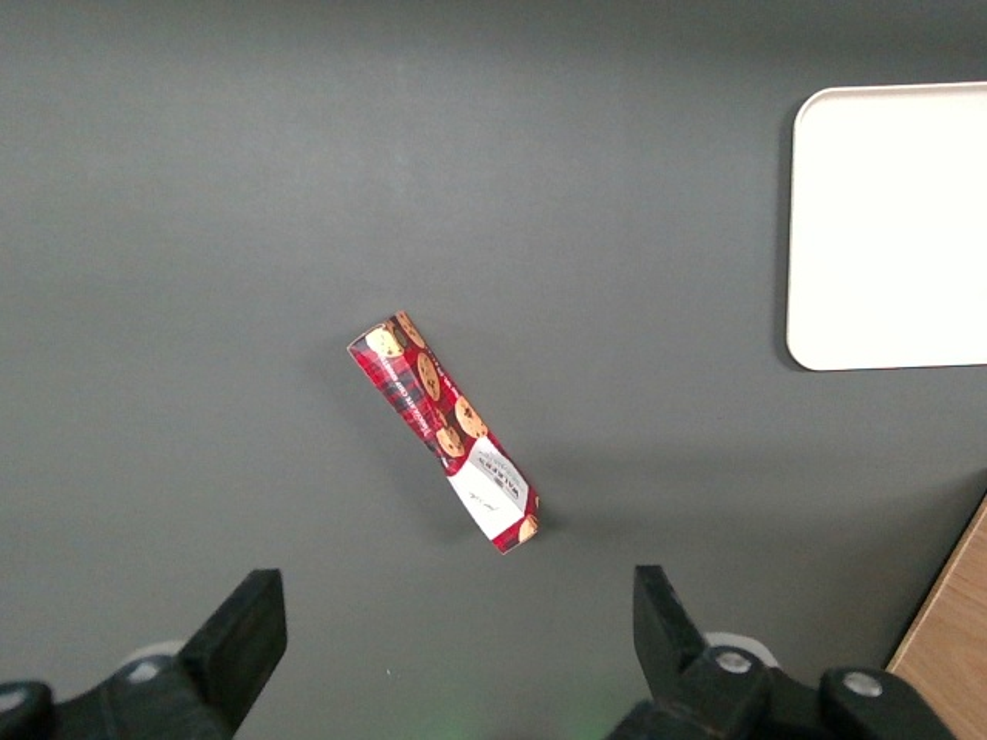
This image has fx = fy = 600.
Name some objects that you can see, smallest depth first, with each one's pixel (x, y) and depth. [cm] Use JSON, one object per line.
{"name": "red cookie box", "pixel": [394, 355], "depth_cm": 51.4}
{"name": "white tray", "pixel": [889, 233], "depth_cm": 57.6}

